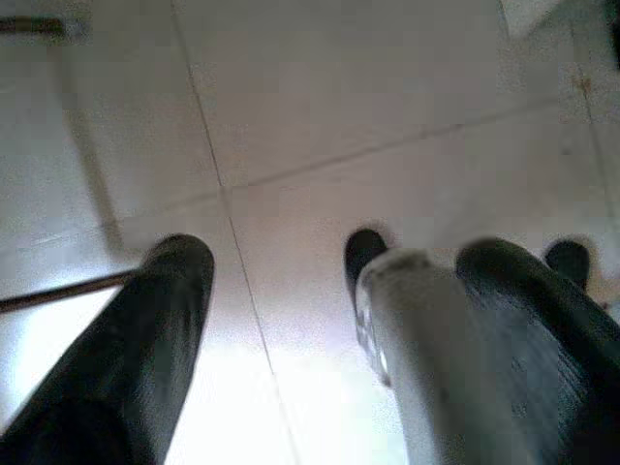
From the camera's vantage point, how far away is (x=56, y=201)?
0.627 metres

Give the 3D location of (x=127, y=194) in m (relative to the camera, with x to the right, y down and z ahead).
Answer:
(-0.294, -0.057, 0.627)

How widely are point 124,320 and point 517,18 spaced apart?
27.73 inches

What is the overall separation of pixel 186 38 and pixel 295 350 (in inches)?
20.36

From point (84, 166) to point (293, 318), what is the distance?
1.341ft

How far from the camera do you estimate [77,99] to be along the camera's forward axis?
0.621m

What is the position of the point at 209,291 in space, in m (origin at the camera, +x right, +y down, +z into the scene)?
(-0.025, 0.015, 0.097)

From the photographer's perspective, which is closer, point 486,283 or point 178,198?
point 486,283

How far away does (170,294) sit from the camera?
0.248ft

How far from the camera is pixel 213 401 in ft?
2.132

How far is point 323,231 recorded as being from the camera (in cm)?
62.3

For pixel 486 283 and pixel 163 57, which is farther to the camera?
pixel 163 57

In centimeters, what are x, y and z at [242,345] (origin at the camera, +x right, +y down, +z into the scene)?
(-11.4, 18.6, 64.0)

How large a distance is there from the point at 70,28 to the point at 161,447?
0.739 m

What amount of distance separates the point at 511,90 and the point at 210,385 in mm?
663

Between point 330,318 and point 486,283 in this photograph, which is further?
point 330,318

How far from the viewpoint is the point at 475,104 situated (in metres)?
0.603

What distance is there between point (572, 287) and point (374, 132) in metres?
0.559

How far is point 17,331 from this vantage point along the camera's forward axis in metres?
0.648

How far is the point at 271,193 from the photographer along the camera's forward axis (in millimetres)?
624

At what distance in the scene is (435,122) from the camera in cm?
60.5
